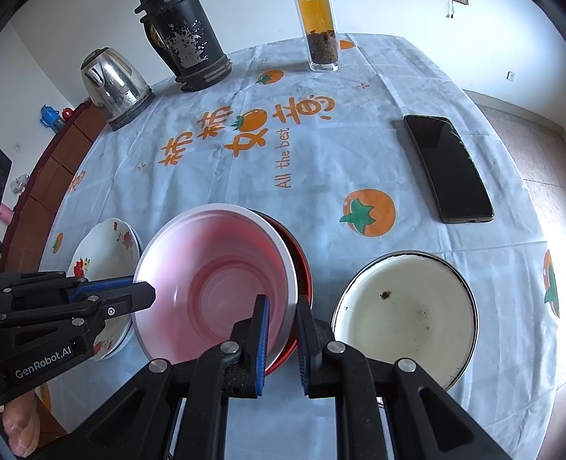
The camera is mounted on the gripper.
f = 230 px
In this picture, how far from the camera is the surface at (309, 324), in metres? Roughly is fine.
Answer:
About 0.09 metres.
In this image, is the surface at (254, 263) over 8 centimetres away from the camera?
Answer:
Yes
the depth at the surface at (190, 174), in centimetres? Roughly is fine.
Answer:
The depth is 30 centimetres.
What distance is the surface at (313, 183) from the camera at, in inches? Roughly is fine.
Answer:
Looks like 10 inches.
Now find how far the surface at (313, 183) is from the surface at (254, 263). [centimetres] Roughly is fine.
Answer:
Close to 12 centimetres.
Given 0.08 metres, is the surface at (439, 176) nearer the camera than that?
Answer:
No
